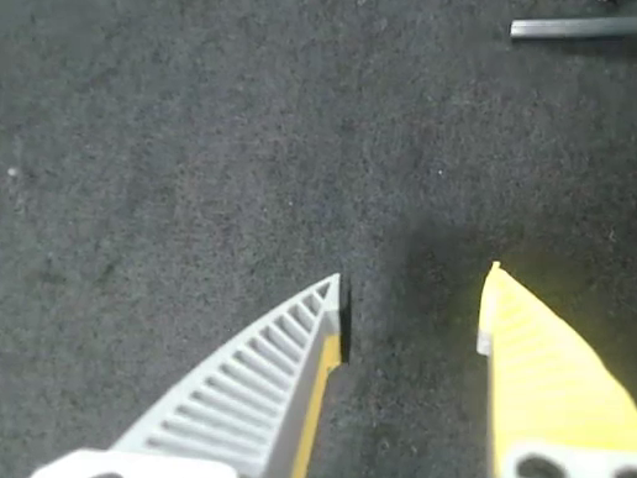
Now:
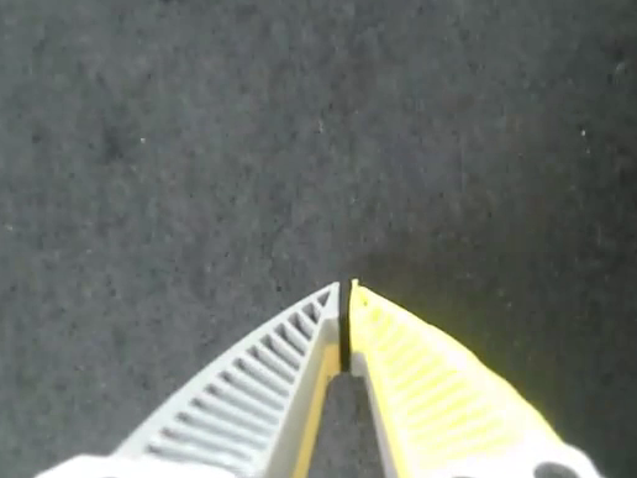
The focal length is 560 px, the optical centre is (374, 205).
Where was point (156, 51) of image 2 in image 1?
[486, 91]
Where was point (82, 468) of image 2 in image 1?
on the gripper
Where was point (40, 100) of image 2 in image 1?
[359, 92]
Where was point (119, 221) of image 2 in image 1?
[392, 236]
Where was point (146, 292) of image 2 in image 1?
[393, 308]
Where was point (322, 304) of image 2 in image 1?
on the gripper
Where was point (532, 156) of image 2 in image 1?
out of view
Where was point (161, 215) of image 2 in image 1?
[432, 247]
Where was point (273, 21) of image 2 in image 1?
[609, 110]
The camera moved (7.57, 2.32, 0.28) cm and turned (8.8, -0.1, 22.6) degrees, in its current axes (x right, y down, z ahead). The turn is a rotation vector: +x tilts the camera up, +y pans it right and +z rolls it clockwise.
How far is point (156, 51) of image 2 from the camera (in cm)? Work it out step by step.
Match in image 1: (486, 91)
Lens distortion: small
With the camera's turn undone = (486, 91) rotated by (-8.8, 0.1, -22.6) degrees = (450, 143)
Shift in x = 450 − 156 = 294 px
Pixels from centre = 450 − 374 = 76 px
Depth = (focal length × move right − pixels from centre × move ahead) ÷ shift = (560 × 7.57 − 76 × 0.28) ÷ 294 = (4239.2 − 21.28) ÷ 294 = 4217.92 ÷ 294 = 14.3 cm
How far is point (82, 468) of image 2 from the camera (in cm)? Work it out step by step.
Match in image 1: it moves with the camera, so can't triangulate
Depth by eye ≈ 7.1 cm
